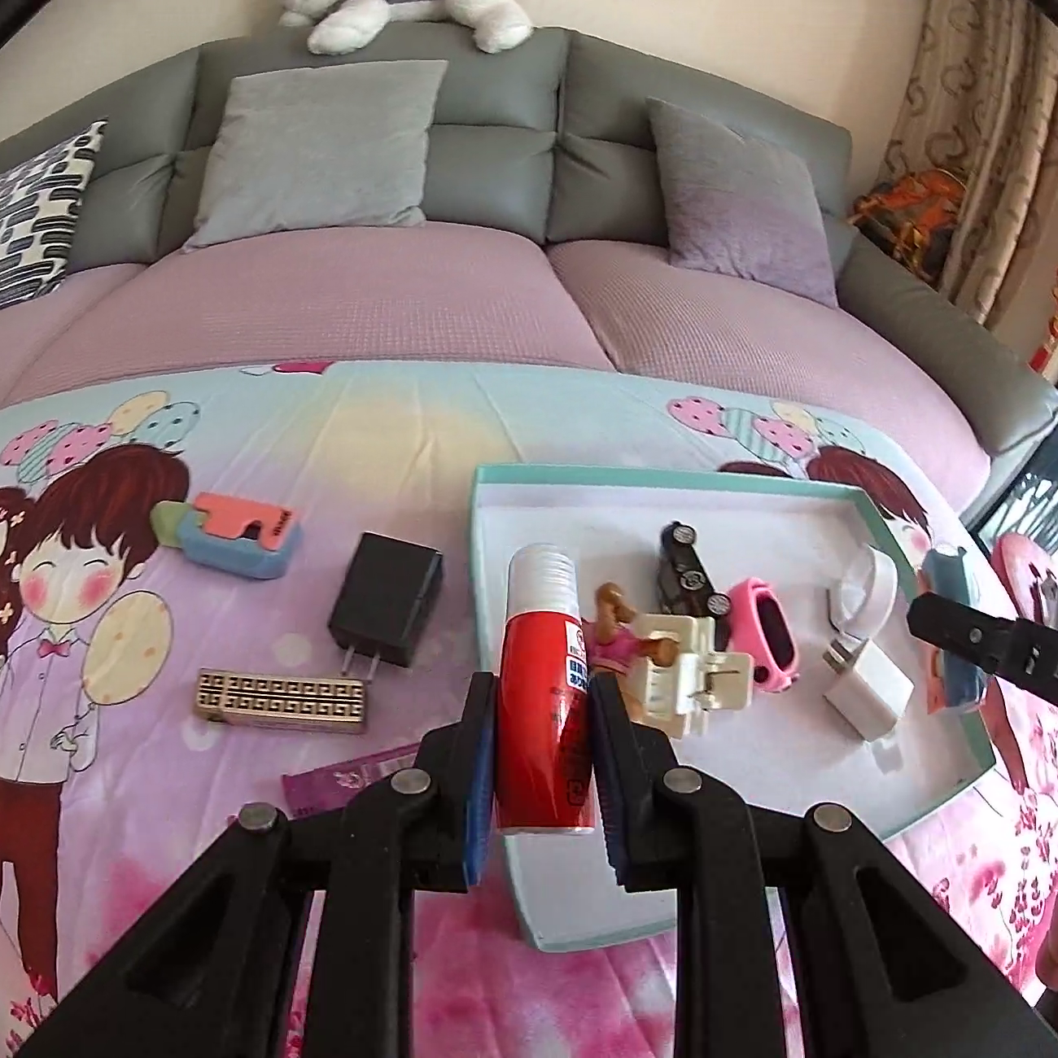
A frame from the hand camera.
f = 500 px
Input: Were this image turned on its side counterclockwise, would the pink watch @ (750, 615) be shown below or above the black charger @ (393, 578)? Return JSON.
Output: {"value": "above"}
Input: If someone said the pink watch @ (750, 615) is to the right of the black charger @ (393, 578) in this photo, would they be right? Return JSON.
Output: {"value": "yes"}
